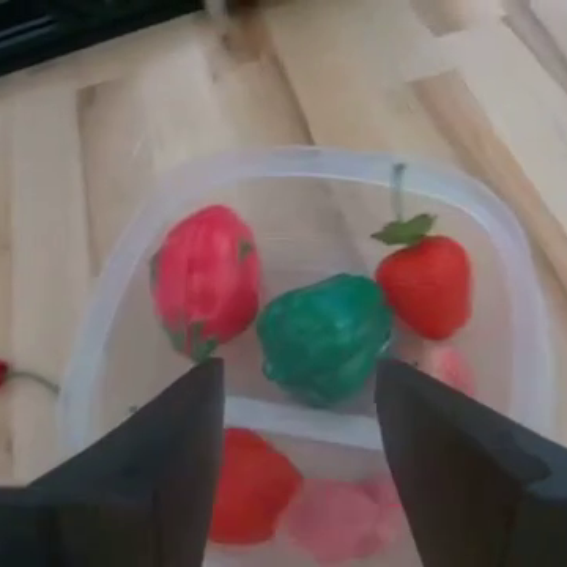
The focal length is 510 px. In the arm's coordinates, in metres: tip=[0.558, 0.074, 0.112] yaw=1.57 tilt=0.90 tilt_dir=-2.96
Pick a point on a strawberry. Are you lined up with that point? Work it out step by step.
Strawberry: at (426, 273)
Spot straight below the gripper: (345, 470)
Error right in the picture ≈ 0.040 m
Error up in the picture ≈ 0.066 m
Picture right, in the arm's axes = (cos(yaw), sin(yaw)) = (cos(1.57), sin(1.57)) = (0.001, 1.000)
Picture up, in the arm's axes = (-sin(yaw), cos(yaw)) = (-1.000, 0.001)
Move = error right × picture right + error up × picture up = 0.040 × (0.001, 1.000) + 0.066 × (-1.000, 0.001) = (-0.066, 0.040) m
Target = tip + move = (0.558, 0.074) + (-0.066, 0.040) = (0.492, 0.114) m
Length of the move = √((-0.066)² + 0.040²) = 0.077 m
Lined up (within 0.02 m)? 0.077 ≥ 0.02, so no
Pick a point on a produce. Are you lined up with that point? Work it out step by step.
Produce: at (205, 260)
Spot straight below the gripper: (345, 470)
Error right in the picture ≈ -0.046 m
Error up in the picture ≈ 0.075 m
Picture right, in the arm's axes = (cos(yaw), sin(yaw)) = (cos(1.57), sin(1.57)) = (0.001, 1.000)
Picture up, in the arm's axes = (-sin(yaw), cos(yaw)) = (-1.000, 0.001)
Move = error right × picture right + error up × picture up = -0.046 × (0.001, 1.000) + 0.075 × (-1.000, 0.001) = (-0.075, -0.046) m
Target = tip + move = (0.558, 0.074) + (-0.075, -0.046) = (0.483, 0.028) m
Length of the move = √((-0.075)² + (-0.046)²) = 0.088 m
Lined up (within 0.02 m)? 0.088 ≥ 0.02, so no
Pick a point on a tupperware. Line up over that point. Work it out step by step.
Tupperware: at (306, 194)
Spot straight below the gripper: (345, 470)
Error right in the picture ≈ -0.009 m
Error up in the picture ≈ 0.141 m
Picture right, in the arm's axes = (cos(yaw), sin(yaw)) = (cos(1.57), sin(1.57)) = (0.001, 1.000)
Picture up, in the arm's axes = (-sin(yaw), cos(yaw)) = (-1.000, 0.001)
Move = error right × picture right + error up × picture up = -0.009 × (0.001, 1.000) + 0.141 × (-1.000, 0.001) = (-0.141, -0.009) m
Target = tip + move = (0.558, 0.074) + (-0.141, -0.009) = (0.417, 0.065) m
Length of the move = √((-0.141)² + (-0.009)²) = 0.141 m
Lined up before moving (within 0.02 m)? 0.141 ≥ 0.02, so no
